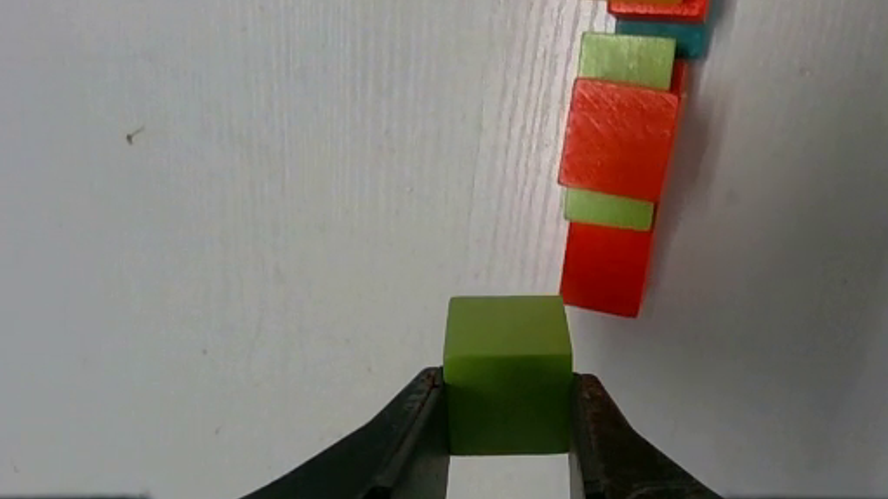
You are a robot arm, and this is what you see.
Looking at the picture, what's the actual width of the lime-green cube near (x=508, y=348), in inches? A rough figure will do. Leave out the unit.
1
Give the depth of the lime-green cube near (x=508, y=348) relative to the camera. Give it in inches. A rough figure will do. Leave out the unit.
5
